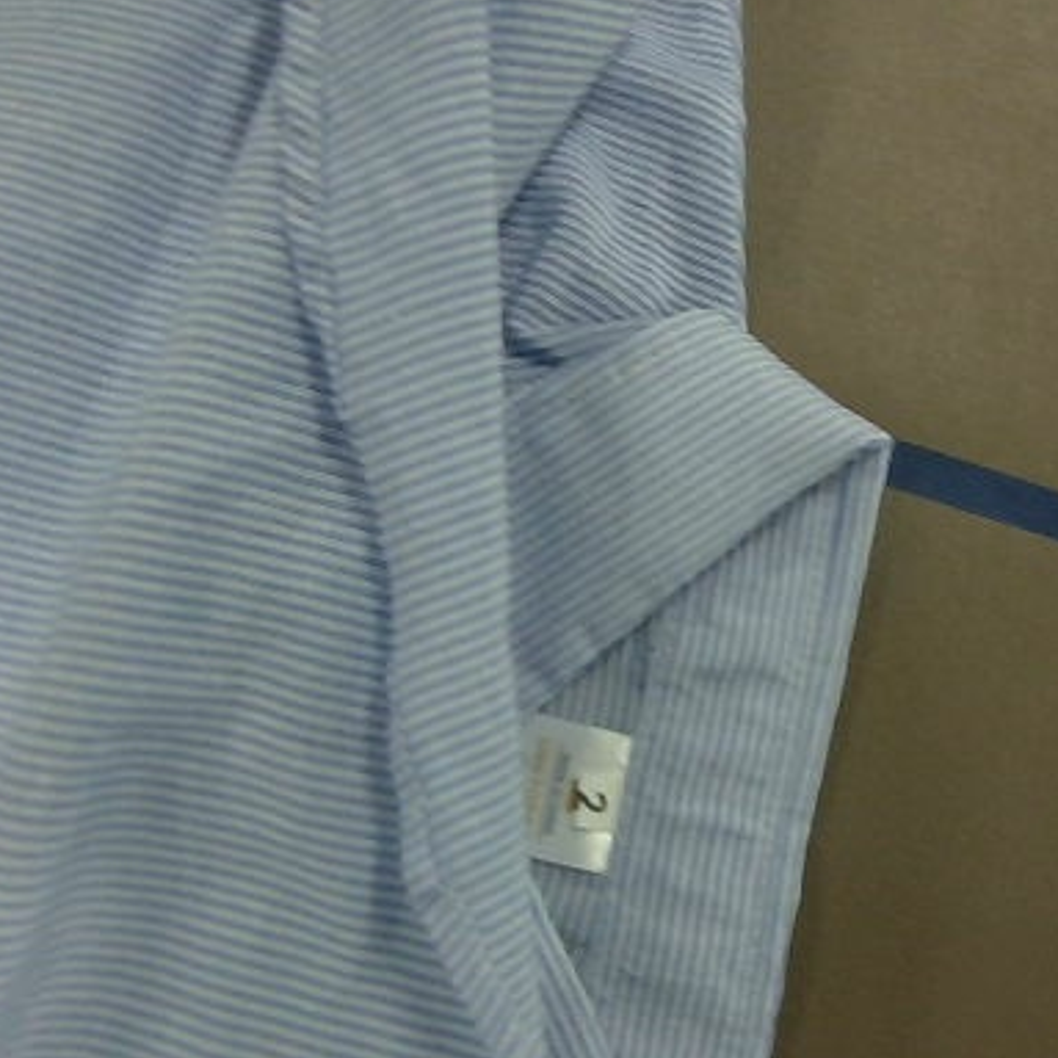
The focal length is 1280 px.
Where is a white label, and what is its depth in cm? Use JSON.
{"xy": [573, 758], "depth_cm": 23.7}
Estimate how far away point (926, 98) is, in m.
0.268
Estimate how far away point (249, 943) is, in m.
0.223
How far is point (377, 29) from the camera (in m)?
0.247
